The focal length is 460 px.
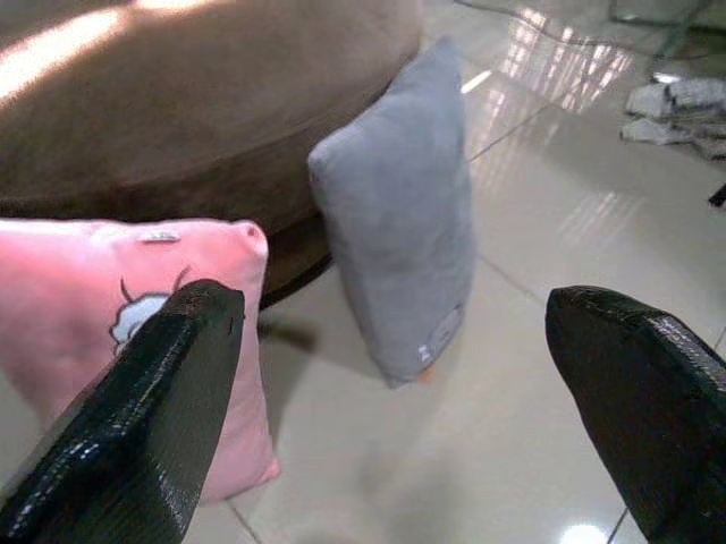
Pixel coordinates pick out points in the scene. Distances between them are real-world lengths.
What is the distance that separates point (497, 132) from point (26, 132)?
2.971 ft

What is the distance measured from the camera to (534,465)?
2.051ft

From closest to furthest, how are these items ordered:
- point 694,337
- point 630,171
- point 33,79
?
point 694,337, point 33,79, point 630,171

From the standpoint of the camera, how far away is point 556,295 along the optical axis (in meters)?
0.10

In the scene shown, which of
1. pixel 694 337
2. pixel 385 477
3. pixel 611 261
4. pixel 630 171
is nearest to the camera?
pixel 694 337

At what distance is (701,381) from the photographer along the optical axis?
0.06m

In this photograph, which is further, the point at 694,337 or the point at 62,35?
the point at 62,35

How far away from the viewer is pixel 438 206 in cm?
49.2

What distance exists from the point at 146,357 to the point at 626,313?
0.08 metres

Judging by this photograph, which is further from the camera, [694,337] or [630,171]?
[630,171]

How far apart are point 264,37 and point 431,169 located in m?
0.21

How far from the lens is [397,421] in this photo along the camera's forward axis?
2.101ft

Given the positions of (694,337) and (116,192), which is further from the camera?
(116,192)

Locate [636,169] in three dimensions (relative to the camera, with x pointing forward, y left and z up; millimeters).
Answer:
(1006, -606, 217)

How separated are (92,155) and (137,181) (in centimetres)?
3.9

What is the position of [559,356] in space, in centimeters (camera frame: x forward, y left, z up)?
(9.9, -4.3, -1.9)

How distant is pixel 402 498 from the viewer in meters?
0.59

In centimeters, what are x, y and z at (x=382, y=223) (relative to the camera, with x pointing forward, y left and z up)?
(47.1, -2.2, 4.5)

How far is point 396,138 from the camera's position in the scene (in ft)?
1.45

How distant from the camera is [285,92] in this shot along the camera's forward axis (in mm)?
456

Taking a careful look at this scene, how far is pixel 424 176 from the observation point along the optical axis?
461 millimetres

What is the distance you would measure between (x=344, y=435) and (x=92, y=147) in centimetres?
45.3

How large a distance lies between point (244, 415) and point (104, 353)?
15.8 centimetres
